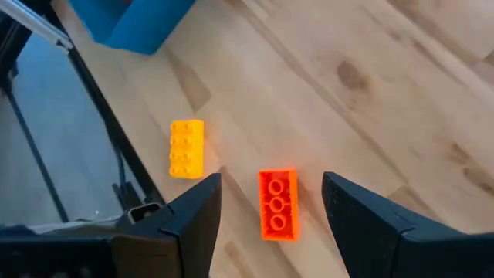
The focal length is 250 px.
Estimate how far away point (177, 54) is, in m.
0.306
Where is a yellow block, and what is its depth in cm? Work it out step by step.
Location: (187, 148)
Edges: (186, 120), (186, 178)
Size in the image = 178 − 120 = 58 px
Real size ≈ 6.3 cm
Distance = focal length × real size ÷ size in the image = 250 × 6.3 ÷ 58 = 27.2 cm
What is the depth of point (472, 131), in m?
0.191
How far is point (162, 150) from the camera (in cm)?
30.8
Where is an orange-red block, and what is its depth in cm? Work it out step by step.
Location: (279, 205)
Edges: (277, 169), (279, 241)
Size in the image = √((279 − 277)² + (241 − 169)²) = 72 px
Real size ≈ 6.6 cm
Distance = focal length × real size ÷ size in the image = 250 × 6.6 ÷ 72 = 22.9 cm
